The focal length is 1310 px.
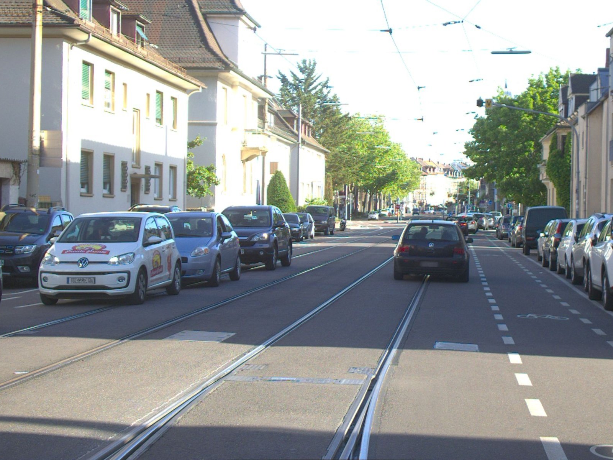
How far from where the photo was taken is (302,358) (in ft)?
45.1

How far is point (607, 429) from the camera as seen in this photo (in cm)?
971

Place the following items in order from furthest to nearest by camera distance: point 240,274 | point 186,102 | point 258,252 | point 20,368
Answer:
point 186,102 → point 258,252 → point 240,274 → point 20,368

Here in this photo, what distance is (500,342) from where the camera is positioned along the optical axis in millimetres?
16017

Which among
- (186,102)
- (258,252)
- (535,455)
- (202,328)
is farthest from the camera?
(186,102)

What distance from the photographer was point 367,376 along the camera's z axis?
12.4 m

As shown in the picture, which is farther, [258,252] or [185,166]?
[185,166]

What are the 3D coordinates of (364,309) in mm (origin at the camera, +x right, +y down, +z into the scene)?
(912, 1250, 20652)

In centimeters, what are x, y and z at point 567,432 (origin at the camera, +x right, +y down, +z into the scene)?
(190, 146, 954)

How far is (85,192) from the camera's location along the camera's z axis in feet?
134

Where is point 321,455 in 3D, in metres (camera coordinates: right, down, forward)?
(0.10, 1.43, 8.41)

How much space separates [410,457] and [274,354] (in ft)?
19.5

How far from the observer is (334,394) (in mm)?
11005

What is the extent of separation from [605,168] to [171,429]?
187ft

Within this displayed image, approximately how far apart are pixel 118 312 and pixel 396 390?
825 centimetres

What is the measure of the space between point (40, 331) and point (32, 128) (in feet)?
82.8

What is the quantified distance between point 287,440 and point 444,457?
1.10 m

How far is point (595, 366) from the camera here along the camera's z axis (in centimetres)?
1377

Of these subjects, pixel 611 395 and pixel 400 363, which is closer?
pixel 611 395

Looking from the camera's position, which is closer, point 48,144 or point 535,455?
point 535,455

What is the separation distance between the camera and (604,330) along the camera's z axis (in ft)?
59.9

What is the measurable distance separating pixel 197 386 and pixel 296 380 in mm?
966

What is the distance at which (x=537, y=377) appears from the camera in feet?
41.9
